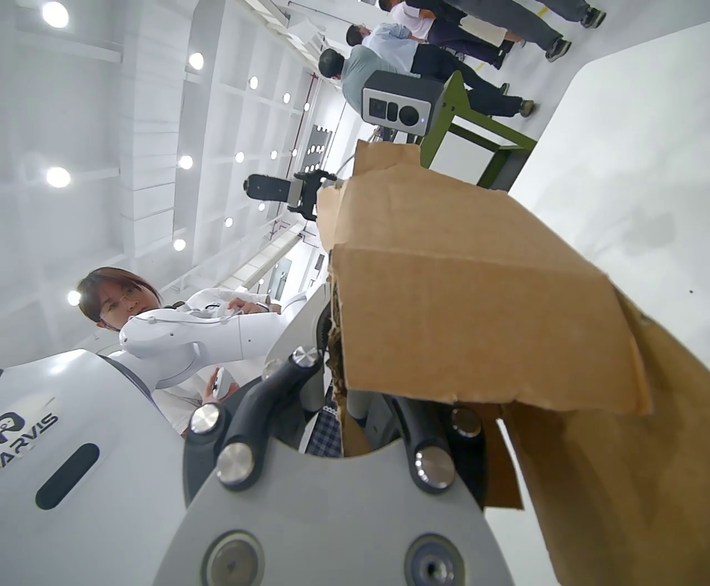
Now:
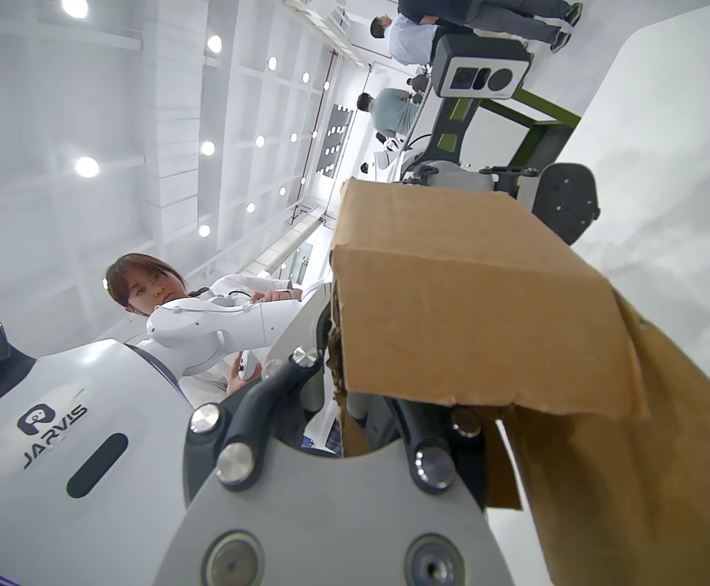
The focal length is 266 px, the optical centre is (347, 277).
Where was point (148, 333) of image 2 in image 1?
[121, 344]
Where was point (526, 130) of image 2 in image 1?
[491, 154]
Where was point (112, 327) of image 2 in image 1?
[78, 344]
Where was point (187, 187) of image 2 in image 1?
[162, 201]
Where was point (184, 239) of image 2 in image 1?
[158, 253]
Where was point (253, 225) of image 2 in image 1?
[230, 239]
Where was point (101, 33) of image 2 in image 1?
[81, 44]
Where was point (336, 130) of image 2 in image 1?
[315, 149]
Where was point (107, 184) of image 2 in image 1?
[78, 195]
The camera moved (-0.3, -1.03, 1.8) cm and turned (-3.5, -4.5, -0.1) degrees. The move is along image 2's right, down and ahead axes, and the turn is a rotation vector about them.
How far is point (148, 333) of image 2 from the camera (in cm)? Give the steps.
In image 1: (121, 344)
Lens distortion: too large to triangulate
Estimated depth ≈ 44.6 cm
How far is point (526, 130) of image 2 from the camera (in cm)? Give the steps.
In image 1: (491, 154)
Lens distortion: too large to triangulate
Estimated depth ≈ 79.3 cm
